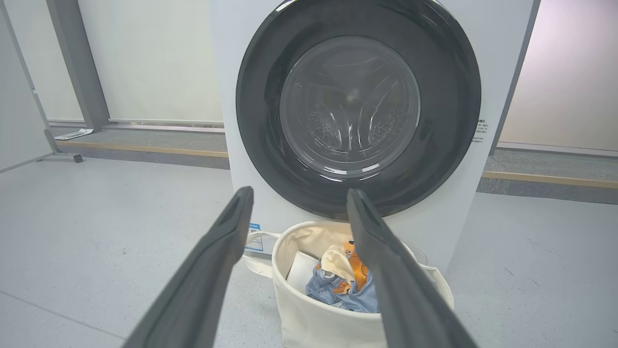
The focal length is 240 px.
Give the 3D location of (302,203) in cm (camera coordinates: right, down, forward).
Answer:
(-1.5, 9.0, 61.3)

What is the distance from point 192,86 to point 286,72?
4.517ft

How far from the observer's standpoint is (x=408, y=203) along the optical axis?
53.7cm

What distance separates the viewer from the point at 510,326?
0.580m

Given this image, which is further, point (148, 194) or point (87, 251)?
point (148, 194)

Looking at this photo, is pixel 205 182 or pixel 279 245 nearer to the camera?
pixel 279 245

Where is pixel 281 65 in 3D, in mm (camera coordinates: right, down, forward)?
(-56, -219, 500)

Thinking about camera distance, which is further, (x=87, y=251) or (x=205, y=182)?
(x=205, y=182)

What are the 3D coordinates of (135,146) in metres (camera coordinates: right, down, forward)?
(-1.131, -0.152, 1.524)

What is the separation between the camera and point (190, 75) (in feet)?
5.190

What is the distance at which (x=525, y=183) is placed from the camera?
112.6 cm

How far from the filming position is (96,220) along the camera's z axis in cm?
101.1

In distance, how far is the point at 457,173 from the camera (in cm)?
52.2

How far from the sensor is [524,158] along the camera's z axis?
1.249m

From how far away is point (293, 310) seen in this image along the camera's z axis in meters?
0.470

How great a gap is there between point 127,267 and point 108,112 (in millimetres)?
1692

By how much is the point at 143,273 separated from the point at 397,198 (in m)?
0.818

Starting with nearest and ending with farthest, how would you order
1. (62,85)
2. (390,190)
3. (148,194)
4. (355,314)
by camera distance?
(355,314), (390,190), (148,194), (62,85)

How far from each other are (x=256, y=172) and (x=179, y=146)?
43.17 inches

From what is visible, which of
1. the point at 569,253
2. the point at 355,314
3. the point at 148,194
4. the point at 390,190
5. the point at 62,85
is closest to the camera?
the point at 355,314

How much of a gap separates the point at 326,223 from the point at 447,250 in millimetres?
326

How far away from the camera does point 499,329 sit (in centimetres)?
57.3

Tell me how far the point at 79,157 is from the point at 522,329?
7.954 feet
